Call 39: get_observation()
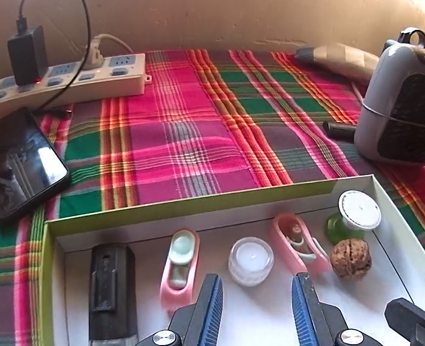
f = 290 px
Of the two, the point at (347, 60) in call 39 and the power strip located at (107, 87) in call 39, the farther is the point at (347, 60) in call 39.
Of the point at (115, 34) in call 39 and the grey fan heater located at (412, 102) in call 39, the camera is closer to the grey fan heater located at (412, 102) in call 39.
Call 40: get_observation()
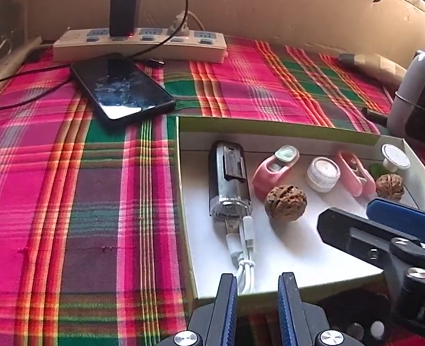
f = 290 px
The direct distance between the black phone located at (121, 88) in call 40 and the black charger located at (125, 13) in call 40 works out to 147 mm.
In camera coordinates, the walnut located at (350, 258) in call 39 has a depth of 164 mm.
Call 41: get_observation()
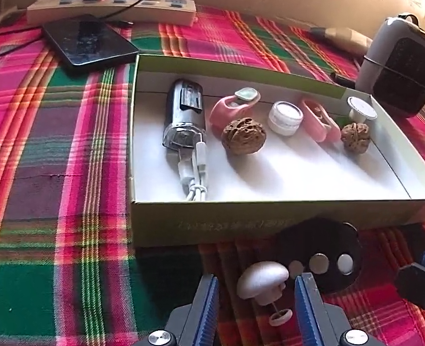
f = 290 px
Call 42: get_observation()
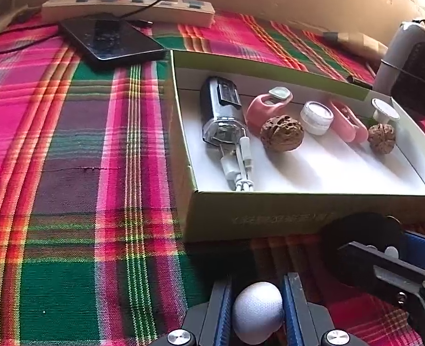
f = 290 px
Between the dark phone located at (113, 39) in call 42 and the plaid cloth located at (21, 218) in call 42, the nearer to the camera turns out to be the plaid cloth.
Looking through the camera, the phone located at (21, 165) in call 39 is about 225 mm away.
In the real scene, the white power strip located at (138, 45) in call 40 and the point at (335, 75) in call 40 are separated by 333 mm, point to point.
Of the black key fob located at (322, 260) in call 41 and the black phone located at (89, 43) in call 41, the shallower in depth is the black key fob.
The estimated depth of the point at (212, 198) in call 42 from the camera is 114 mm.
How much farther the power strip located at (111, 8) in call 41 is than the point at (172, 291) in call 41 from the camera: 212 mm.
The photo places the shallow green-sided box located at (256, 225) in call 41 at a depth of 143 mm.
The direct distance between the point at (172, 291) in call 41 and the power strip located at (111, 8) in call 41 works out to 378 mm.
